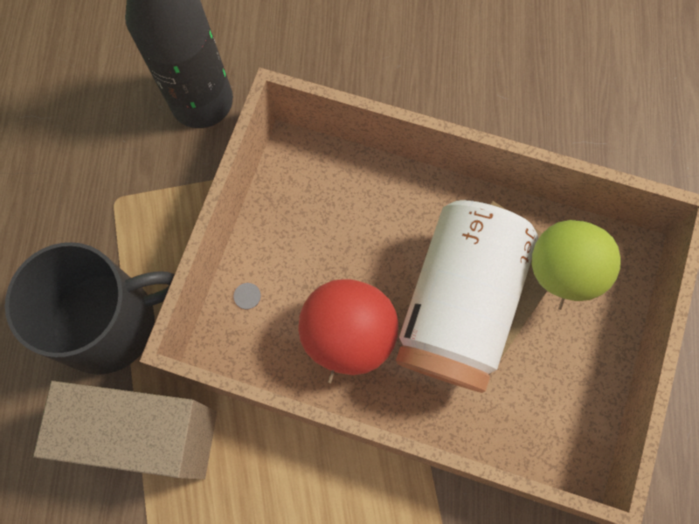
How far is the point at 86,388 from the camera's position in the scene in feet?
1.87

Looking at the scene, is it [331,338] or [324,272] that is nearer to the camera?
[331,338]

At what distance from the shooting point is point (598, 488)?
2.055ft

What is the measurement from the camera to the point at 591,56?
738 millimetres

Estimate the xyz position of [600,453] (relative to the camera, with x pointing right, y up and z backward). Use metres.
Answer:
(0.202, -0.154, -0.634)

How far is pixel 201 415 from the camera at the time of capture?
597mm

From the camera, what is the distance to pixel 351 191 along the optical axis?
2.304ft

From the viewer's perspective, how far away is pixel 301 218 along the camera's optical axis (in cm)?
69.6

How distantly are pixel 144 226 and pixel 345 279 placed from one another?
20.3cm

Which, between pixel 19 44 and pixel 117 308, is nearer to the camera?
pixel 117 308

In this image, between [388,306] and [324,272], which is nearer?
[388,306]

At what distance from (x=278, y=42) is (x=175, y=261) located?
234 mm

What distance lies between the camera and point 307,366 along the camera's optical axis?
66.0cm

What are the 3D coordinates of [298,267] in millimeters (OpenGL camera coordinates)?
(-44, -5, -684)

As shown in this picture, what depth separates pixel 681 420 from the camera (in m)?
0.64

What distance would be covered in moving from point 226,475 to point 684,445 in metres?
0.37

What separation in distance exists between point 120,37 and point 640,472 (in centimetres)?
59.7
